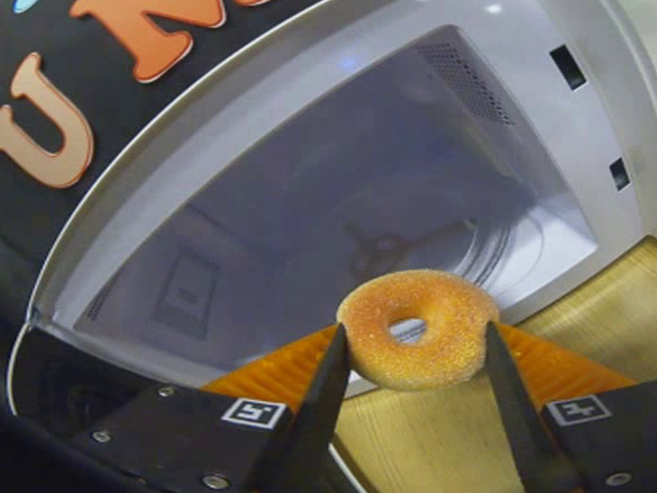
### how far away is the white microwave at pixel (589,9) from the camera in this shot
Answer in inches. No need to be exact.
3 in.

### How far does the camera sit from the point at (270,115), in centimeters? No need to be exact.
11 cm.

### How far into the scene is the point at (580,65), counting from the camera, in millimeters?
93 mm.

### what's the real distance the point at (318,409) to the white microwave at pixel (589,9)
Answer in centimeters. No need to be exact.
16 cm.

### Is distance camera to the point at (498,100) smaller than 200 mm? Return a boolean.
True

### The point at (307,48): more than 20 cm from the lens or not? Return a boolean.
False

